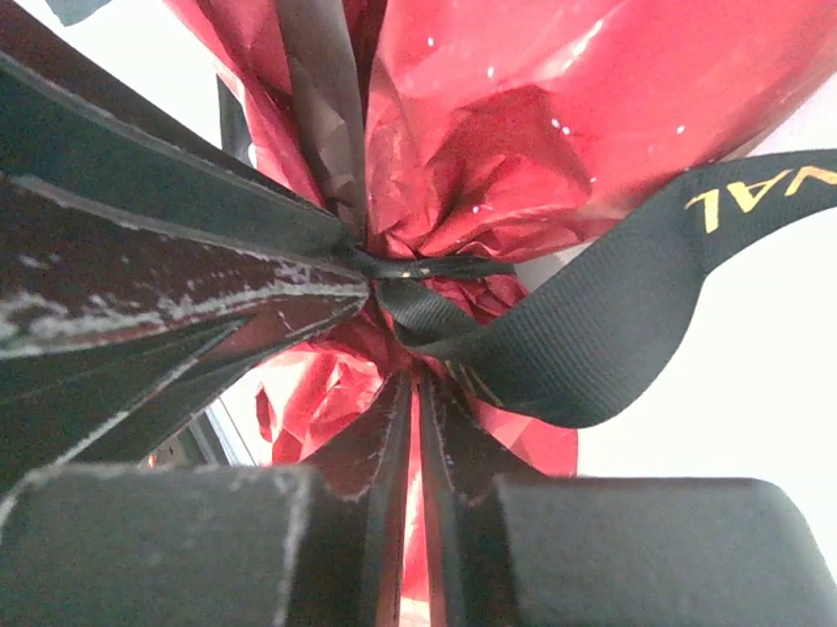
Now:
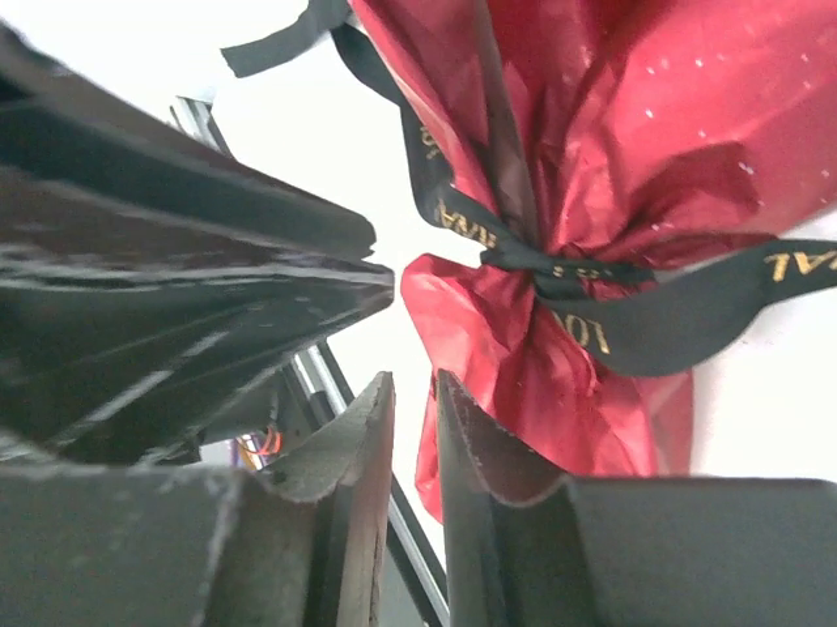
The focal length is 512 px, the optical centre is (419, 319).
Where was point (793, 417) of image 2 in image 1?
[700, 438]
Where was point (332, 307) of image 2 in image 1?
moved
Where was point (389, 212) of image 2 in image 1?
hidden
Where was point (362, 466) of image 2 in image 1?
on the gripper
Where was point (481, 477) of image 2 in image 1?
on the gripper
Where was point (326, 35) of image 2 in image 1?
out of view
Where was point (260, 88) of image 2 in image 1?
[88, 35]
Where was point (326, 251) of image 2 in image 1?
moved
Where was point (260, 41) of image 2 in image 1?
out of view
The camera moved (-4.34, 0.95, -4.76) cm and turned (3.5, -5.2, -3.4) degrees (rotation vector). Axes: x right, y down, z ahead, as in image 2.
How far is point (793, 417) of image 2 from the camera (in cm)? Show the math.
In image 1: (700, 438)
Lens distortion: small
Corrected for the turn = (700, 438) rotated by (-3.5, 5.2, 3.4) degrees = (760, 499)
Disparity in y = 499 - 417 = 82 px
Pixels from centre = 499 - 319 = 180 px
Depth = (focal length * move down - pixels from centre * move ahead) / disparity = (512 * 0.95 - 180 * (-4.76)) / 82 = (486.4 - (-856.8)) / 82 = 1343.2 / 82 = 16.4 cm
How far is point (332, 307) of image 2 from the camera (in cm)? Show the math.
In image 1: it moved, so can't triangulate
Depth: about 12.2 cm
